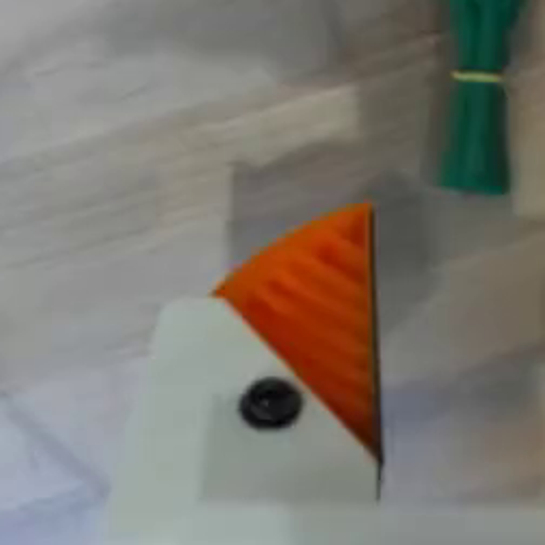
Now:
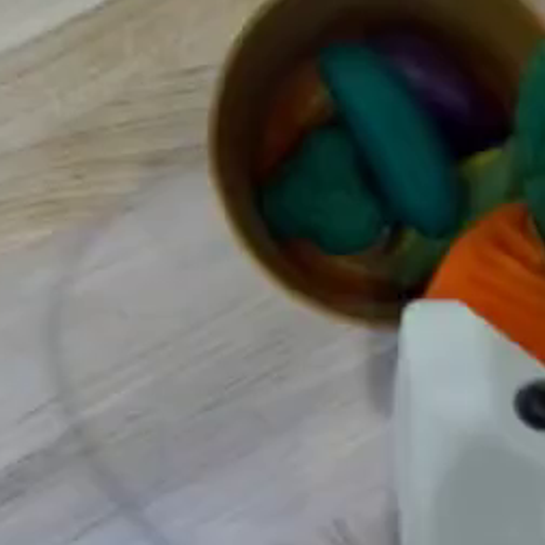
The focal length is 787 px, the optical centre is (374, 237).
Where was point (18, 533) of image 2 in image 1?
out of view
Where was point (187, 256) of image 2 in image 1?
out of view
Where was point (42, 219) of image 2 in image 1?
out of view
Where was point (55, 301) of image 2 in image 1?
out of view
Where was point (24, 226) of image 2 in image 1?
out of view
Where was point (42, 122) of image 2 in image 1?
out of view
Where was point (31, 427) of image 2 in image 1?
out of view
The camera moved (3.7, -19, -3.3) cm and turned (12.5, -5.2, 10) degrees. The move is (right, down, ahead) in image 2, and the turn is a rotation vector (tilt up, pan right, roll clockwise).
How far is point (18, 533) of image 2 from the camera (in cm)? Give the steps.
Match in image 1: out of view, so can't triangulate
Depth ≈ 38.2 cm
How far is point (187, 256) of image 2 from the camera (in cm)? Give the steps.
Match in image 1: out of view, so can't triangulate
Depth ≈ 40.0 cm
